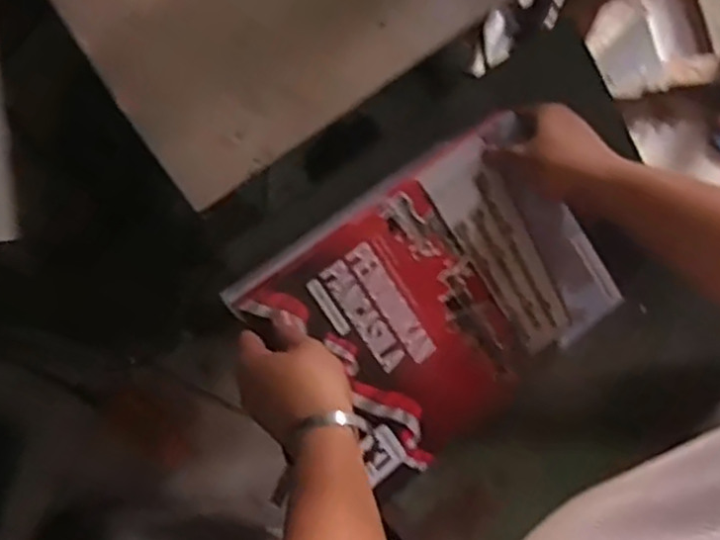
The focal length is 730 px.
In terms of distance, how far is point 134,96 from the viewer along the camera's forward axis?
1.698 ft

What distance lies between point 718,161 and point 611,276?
2.361 feet

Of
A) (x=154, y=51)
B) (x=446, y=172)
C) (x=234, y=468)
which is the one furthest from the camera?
(x=234, y=468)

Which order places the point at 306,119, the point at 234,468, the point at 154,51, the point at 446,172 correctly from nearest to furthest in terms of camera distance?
the point at 154,51, the point at 306,119, the point at 446,172, the point at 234,468

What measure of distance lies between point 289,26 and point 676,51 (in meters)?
0.926

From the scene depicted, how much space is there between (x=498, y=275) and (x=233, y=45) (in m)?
0.302

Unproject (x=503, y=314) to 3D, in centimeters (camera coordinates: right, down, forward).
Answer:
(13.0, 4.0, 66.2)

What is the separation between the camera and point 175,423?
1.069 metres

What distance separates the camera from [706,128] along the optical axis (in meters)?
1.255

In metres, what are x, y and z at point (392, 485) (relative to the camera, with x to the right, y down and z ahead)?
(0.028, 0.186, 0.634)

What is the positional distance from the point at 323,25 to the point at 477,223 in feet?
0.704

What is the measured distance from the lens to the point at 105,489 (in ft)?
3.338

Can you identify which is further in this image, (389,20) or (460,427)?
(460,427)

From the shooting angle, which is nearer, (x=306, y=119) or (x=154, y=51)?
(x=154, y=51)

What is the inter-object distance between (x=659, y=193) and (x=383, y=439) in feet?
0.981

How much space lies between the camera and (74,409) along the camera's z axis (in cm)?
101.8

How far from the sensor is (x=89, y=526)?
999 millimetres

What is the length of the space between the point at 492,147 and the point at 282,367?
27.4cm

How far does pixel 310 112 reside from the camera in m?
0.573

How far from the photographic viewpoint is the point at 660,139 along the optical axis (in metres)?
1.272

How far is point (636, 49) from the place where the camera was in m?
1.243

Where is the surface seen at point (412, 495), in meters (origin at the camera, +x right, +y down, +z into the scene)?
(0.045, 0.190, 0.620)

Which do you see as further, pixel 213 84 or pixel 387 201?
pixel 387 201
